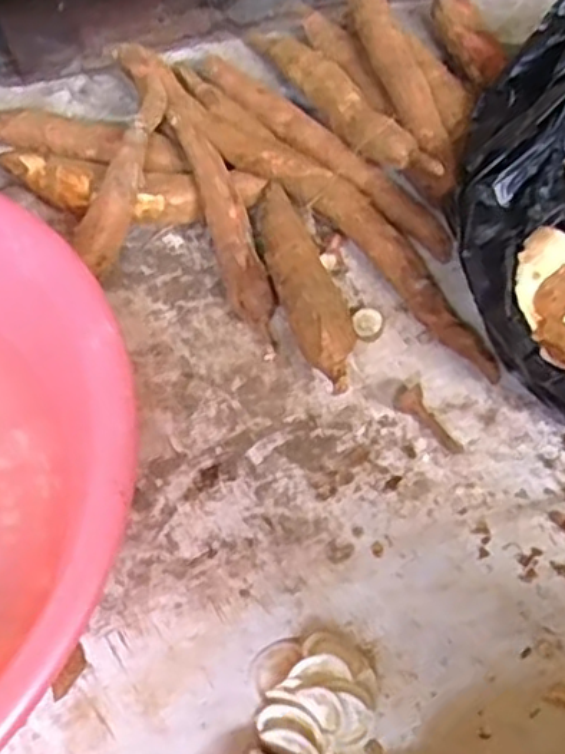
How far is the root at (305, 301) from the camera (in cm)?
58.4
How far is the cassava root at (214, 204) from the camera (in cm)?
63.3
